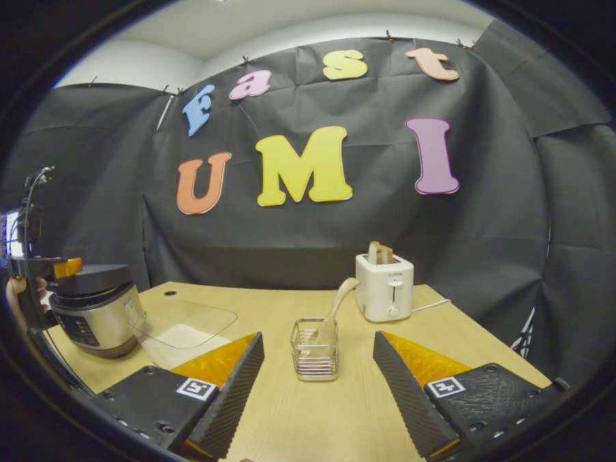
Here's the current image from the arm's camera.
Query: In this photo, does pixel column 252, row 187 lie less than 1000 millimetres from the point the shot was taken from? Answer in JSON.
Result: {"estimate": true}
Query: distance from camera to pixel column 257, row 101 (mm)? Answer in JSON.
Result: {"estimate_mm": 861}
Query: Using depth, how far is pixel column 304, row 366 from pixel column 257, row 101 (mm)? Answer in JSON.
Result: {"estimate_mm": 1109}
Query: Range to pixel column 324, row 188 (mm)? Answer in JSON.
Result: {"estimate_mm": 771}
